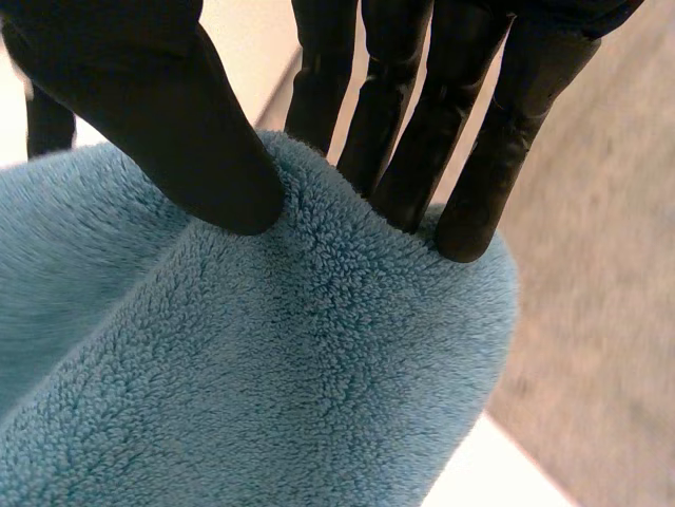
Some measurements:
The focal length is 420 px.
> how far is the spot at (576, 334) from the spot at (578, 224) in real life
Use cm. Digits only.
15.9
> how far is the spot at (616, 243) from the spot at (608, 471) in real life
Use cm. Digits only.
31.3
> how far is the spot at (510, 202) from the spot at (640, 333) in real life
Use cm. Digits only.
25.2
> How far does the camera sit from the spot at (616, 243) in cm? Digits only.
57.5
> When you look at this picture and think about how far things are from the camera, which would you say is nearer, the spot at (442, 492) or the spot at (510, 202)?
spot at (442, 492)
> How far does the camera sit from the spot at (576, 334) in cm? Digits only.
59.5
